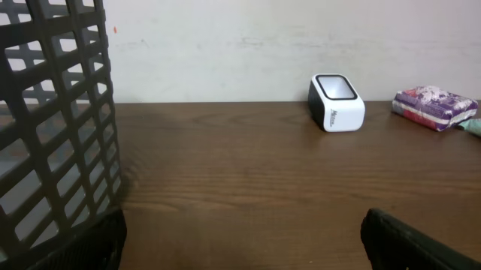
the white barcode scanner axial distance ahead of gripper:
39.2 centimetres.
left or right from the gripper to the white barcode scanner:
Right.
